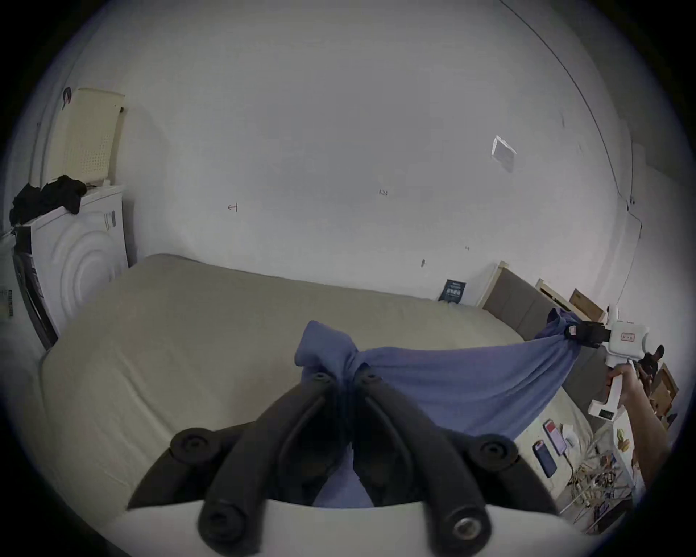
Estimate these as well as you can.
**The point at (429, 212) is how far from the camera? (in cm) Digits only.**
93.7

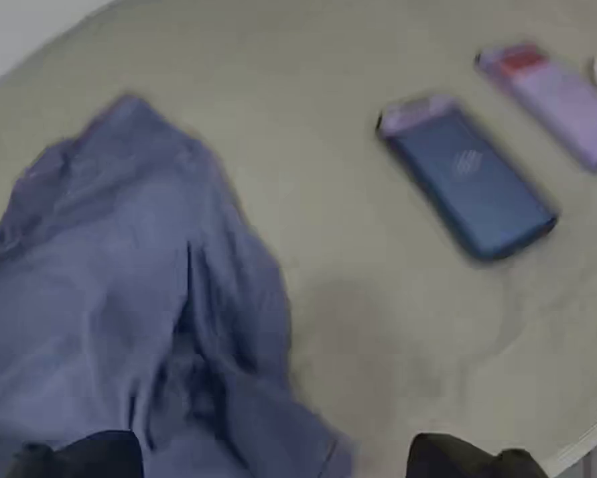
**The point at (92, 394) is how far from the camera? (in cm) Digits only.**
20.9

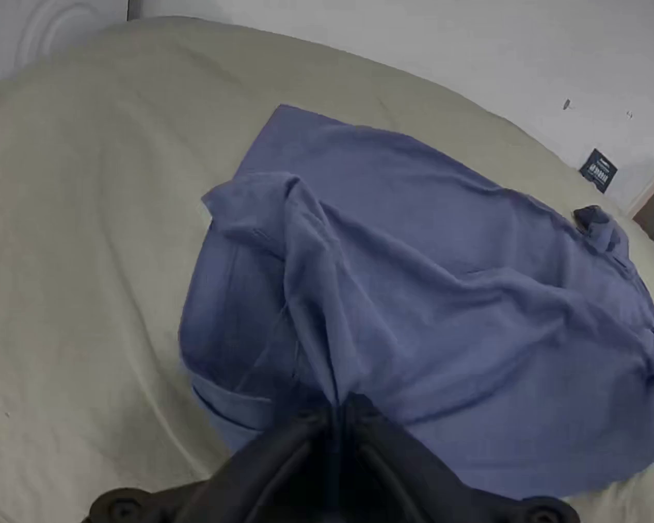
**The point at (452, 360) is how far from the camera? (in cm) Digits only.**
14.8

